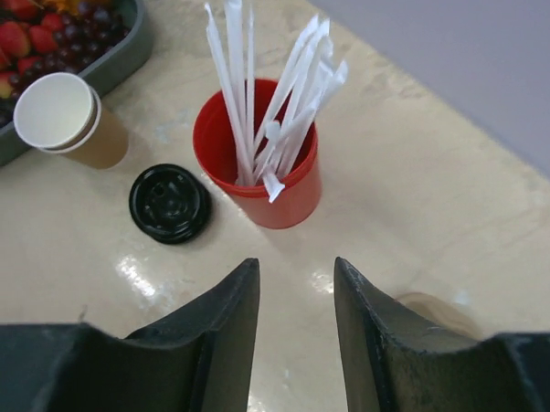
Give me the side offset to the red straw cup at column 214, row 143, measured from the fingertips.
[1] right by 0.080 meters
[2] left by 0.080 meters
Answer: [2]
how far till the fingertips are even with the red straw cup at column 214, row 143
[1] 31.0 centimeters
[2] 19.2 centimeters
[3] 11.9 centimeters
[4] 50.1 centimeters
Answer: [2]
